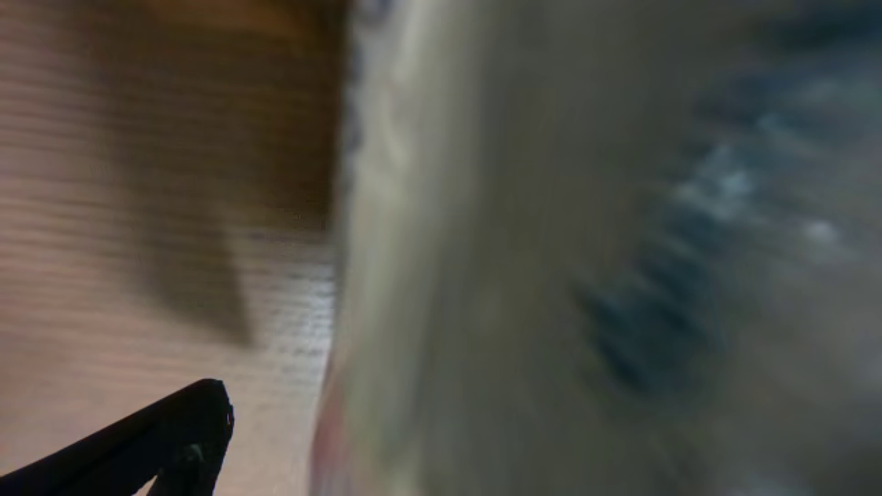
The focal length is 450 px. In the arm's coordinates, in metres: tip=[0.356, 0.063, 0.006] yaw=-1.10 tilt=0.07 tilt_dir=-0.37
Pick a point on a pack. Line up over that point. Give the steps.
Pack: pixel (593, 262)
Going straight down, the gripper lands at: (436, 362)
Offset right in the picture ≈ 0.035 m
Offset up in the picture ≈ 0.026 m
Picture right, in the arm's axes = (cos(yaw), sin(yaw)) = (cos(-1.10), sin(-1.10)) = (0.454, -0.891)
Picture up, in the arm's axes = (-sin(yaw), cos(yaw)) = (0.891, 0.454)
Move = offset right × picture right + offset up × picture up = 0.035 × (0.454, -0.891) + 0.026 × (0.891, 0.454) = (0.039, -0.019) m
Target = tip + move = (0.356, 0.063) + (0.039, -0.019) = (0.395, 0.044) m
Distance to move = √(0.039² + (-0.019)²) = 0.043 m
Lined up already (within 0.02 m)? 0.043 ≥ 0.02, so no
